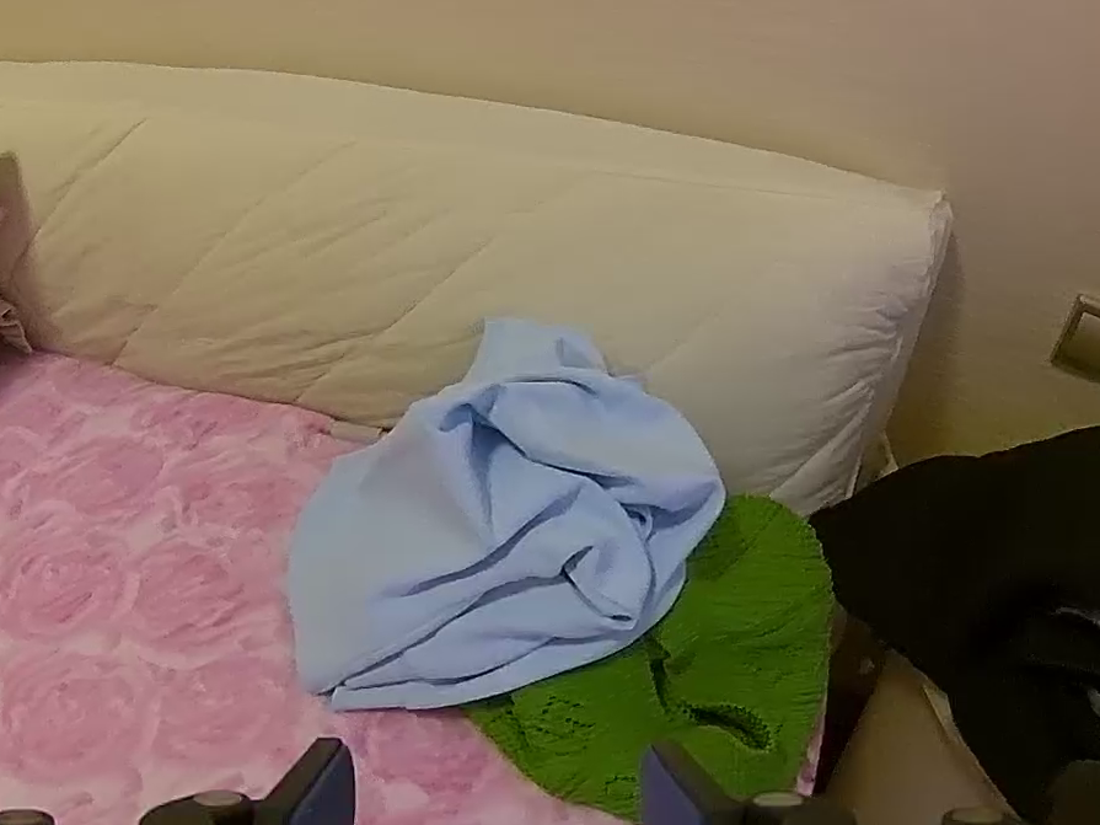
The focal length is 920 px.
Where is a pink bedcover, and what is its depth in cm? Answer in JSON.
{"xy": [54, 621], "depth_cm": 65.9}
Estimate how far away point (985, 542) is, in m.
0.628
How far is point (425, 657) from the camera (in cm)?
59.6
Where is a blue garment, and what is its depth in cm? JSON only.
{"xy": [518, 532], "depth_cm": 57.2}
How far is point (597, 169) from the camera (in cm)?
69.4
